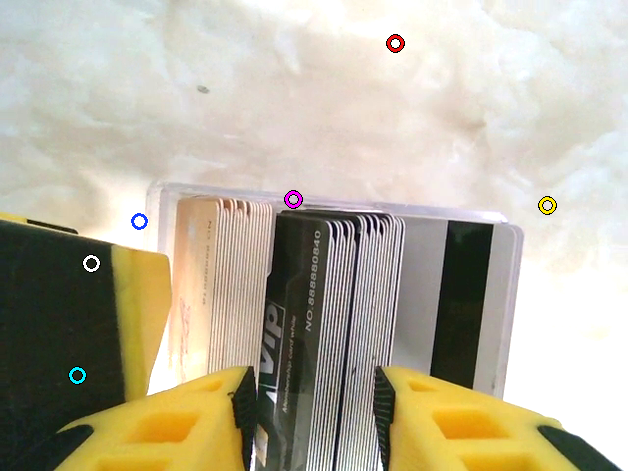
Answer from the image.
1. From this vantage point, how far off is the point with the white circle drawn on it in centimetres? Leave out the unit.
6.8
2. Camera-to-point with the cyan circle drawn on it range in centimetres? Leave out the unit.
6.7
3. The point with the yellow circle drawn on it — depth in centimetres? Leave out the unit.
17.8
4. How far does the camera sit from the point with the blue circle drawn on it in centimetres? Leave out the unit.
15.9
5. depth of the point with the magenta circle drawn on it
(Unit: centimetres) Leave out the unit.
16.5
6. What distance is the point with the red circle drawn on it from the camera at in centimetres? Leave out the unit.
16.5
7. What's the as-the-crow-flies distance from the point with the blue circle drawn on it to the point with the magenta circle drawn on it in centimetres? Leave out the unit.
6.4
